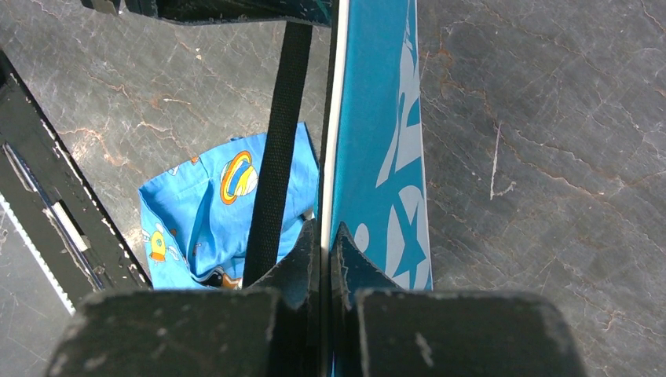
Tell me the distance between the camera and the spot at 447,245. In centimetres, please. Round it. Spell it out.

Thirty-two centimetres

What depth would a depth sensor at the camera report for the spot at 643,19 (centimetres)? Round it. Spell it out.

Twenty-six centimetres

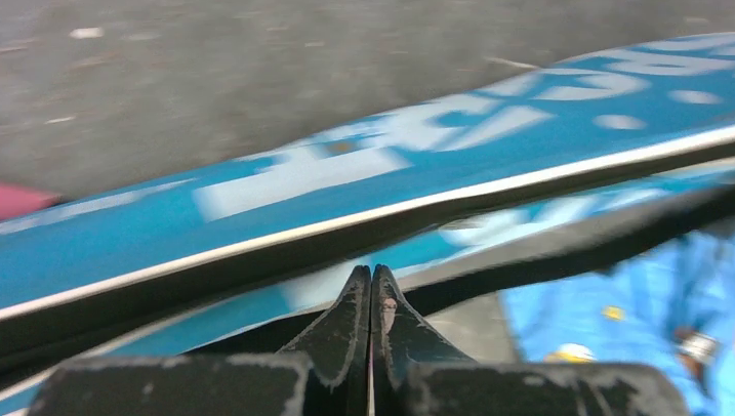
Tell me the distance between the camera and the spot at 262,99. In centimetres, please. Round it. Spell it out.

Twenty-nine centimetres

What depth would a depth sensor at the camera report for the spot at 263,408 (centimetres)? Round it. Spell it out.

Three centimetres

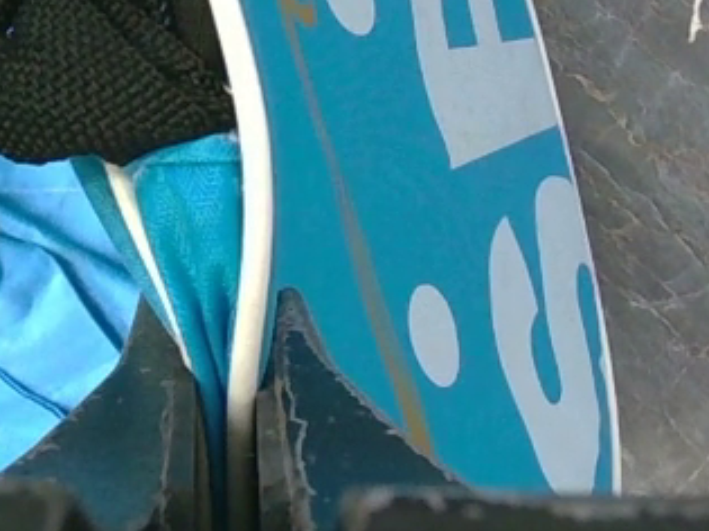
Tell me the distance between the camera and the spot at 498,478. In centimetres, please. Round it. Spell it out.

Twenty centimetres

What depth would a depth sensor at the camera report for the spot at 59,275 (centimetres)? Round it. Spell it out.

Thirty-one centimetres

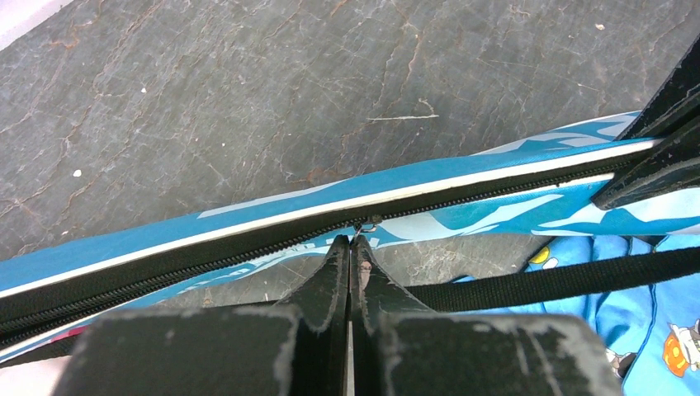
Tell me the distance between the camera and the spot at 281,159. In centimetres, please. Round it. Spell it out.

Thirty-four centimetres

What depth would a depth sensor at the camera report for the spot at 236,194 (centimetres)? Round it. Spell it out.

Thirty-three centimetres

